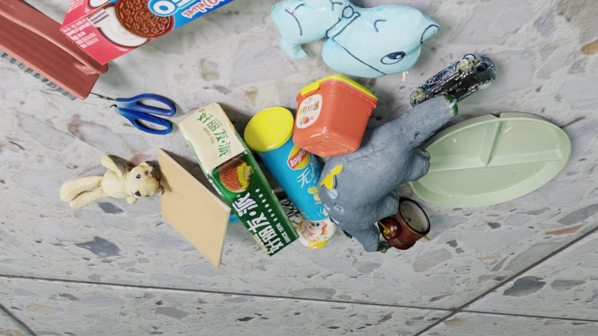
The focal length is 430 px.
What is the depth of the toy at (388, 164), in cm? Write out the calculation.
Edges: (450, 96), (359, 241)
Physical span across the line of sight: about 23.7 cm
Span in pixels = sqrt((450 - 359)^2 + (241 - 96)^2) = 171 px
Distance = focal length * physical span / span in pixels = 430 * 23.7 / 171 = 59.6 cm
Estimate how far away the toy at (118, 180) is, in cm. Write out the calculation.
Edges: (59, 194), (163, 187)
Physical span across the line of sight: about 16.4 cm
Span in pixels = sqrt((163 - 59)^2 + (194 - 187)^2) = 104 px
Distance = focal length * physical span / span in pixels = 430 * 16.4 / 104 = 67.8 cm
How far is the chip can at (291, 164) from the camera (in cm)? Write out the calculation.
Edges: (260, 111), (321, 221)
Physical span across the line of sight: about 18.6 cm
Span in pixels = sqrt((321 - 260)^2 + (221 - 111)^2) = 126 px
Distance = focal length * physical span / span in pixels = 430 * 18.6 / 126 = 63.5 cm
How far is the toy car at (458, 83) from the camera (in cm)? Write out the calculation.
Edges: (410, 103), (493, 62)
Physical span across the line of sight: about 11.3 cm
Span in pixels = sqrt((493 - 410)^2 + (103 - 62)^2) = 93 px
Distance = focal length * physical span / span in pixels = 430 * 11.3 / 93 = 52.2 cm
